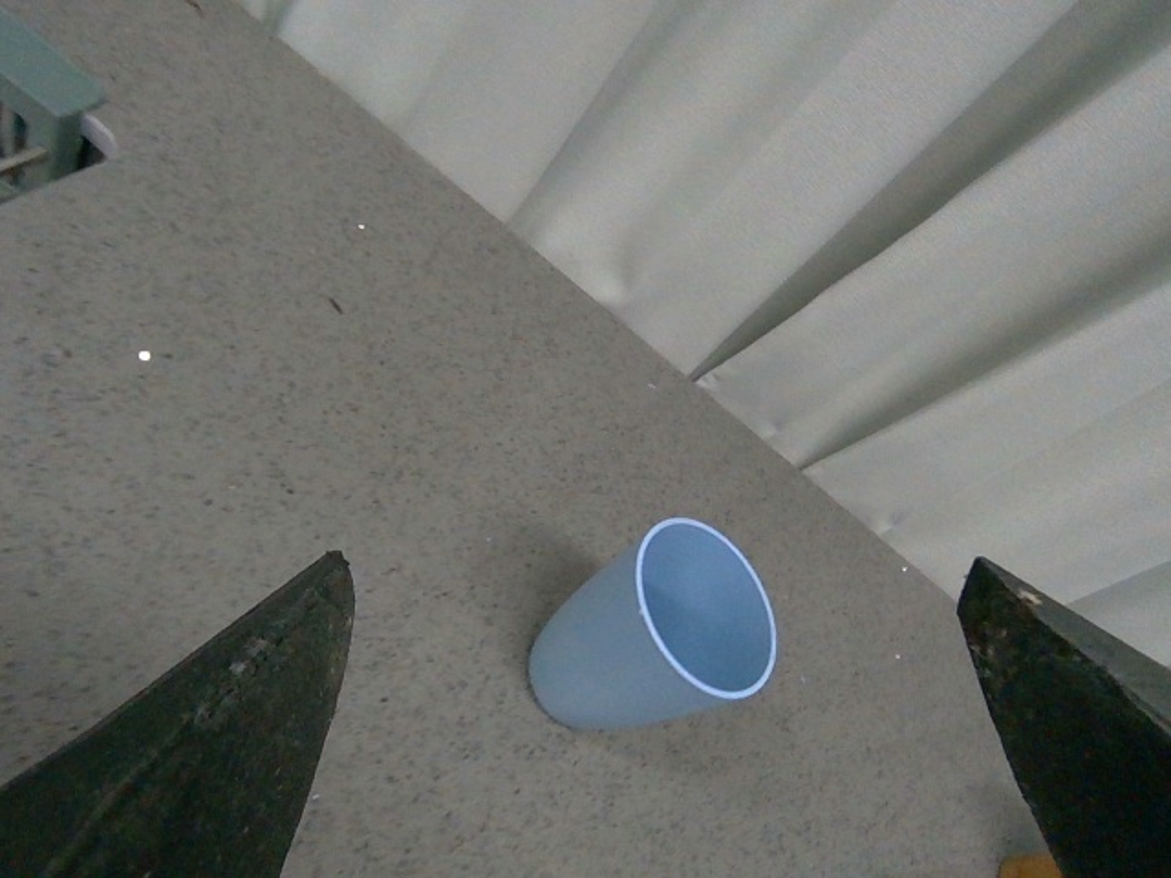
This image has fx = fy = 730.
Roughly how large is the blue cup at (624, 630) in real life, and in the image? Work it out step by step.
Physical size ≈ 11.4 cm
Endpoints: (531, 655), (763, 594)
Size in the image = √((763 − 531)² + (655 − 594)²) = 240 px
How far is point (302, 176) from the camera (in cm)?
45.3
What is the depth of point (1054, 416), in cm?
52.8
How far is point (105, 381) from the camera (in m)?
0.31
